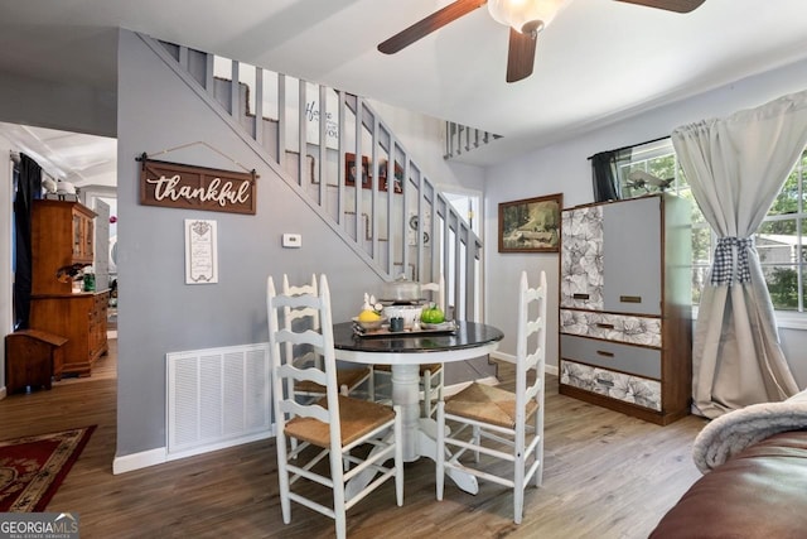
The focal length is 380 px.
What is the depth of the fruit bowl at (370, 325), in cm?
214.5
